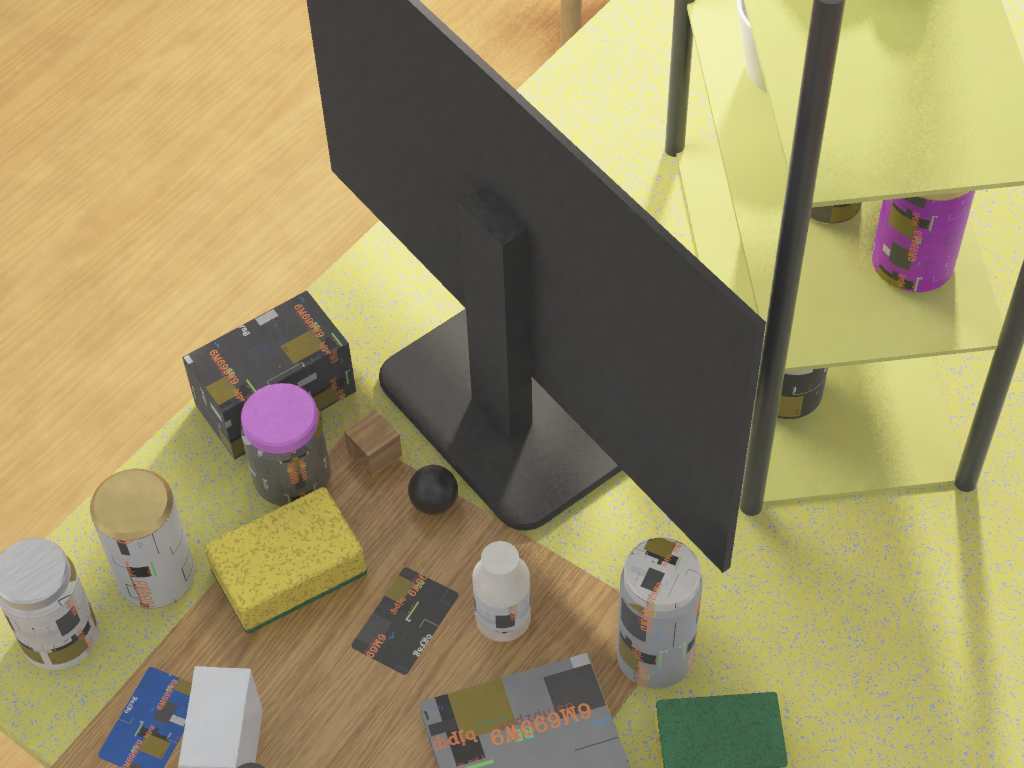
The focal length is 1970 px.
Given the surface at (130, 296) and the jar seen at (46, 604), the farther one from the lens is the surface at (130, 296).
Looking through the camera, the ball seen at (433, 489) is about 1.66 meters away.
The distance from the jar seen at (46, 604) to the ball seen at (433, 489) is 0.33 meters.
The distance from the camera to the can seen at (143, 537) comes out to 1.55 meters.
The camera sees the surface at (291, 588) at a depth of 1.61 meters.
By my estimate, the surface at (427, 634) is 1.62 meters from the camera.
